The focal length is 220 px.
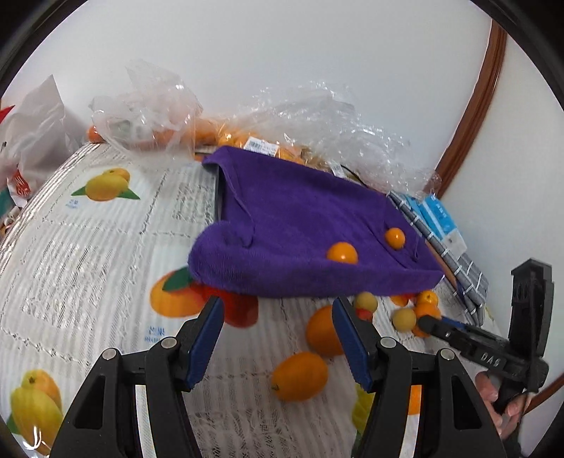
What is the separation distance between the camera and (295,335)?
156 mm

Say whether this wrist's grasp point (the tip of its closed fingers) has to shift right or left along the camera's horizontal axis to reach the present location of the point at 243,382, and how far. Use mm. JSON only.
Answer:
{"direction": "left", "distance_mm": 22}

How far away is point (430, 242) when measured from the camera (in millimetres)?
332

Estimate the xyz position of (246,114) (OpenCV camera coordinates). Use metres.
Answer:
(-0.063, -0.256, 0.367)

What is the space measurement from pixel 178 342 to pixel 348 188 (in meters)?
0.36

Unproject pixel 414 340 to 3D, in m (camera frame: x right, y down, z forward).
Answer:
(0.154, 0.108, 0.192)

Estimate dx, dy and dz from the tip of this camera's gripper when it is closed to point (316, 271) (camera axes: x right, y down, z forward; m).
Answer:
(0.030, -0.014, 0.036)

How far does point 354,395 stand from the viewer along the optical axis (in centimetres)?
12.9

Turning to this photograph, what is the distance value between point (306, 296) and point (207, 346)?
4.52 inches

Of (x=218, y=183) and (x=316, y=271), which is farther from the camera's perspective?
(x=218, y=183)

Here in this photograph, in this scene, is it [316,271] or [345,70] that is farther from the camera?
[345,70]

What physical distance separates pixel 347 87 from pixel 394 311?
474 mm

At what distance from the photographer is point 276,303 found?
17.3cm

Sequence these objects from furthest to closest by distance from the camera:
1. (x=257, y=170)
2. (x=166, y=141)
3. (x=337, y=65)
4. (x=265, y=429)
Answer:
(x=337, y=65)
(x=257, y=170)
(x=166, y=141)
(x=265, y=429)

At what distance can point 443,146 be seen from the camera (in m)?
0.54

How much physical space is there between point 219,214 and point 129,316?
4.49 inches

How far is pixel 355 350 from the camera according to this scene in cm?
8.0

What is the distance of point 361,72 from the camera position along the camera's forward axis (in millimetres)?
358

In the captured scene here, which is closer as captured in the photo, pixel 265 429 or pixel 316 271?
pixel 265 429

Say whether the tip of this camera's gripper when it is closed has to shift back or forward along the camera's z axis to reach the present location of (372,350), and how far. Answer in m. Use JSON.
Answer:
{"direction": "back", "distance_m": 0.058}

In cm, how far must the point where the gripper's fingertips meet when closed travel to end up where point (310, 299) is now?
6.5

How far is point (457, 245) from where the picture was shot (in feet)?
1.18

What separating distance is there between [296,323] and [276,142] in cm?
32.1

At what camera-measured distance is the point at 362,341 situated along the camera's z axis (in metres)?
0.08

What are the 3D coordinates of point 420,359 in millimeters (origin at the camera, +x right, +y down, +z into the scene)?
(58, 46, 65)

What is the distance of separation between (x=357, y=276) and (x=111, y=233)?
0.23 metres

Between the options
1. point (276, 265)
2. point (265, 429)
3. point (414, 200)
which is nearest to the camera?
point (265, 429)
